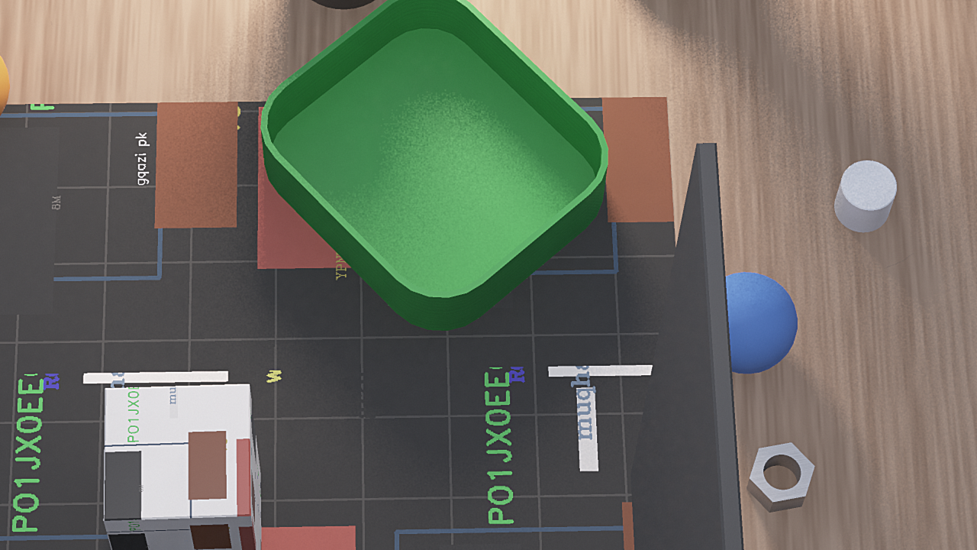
> Is the width of the cylinder above 0.046 ft?
A) Yes
B) No
A) Yes
> Could you tell me whether the nut would fit into a gap 0.2 ft wide?
A) Yes
B) No
A) Yes
> please estimate depth for the cylinder
A) 3.1 ft
B) 5.4 ft
B) 5.4 ft
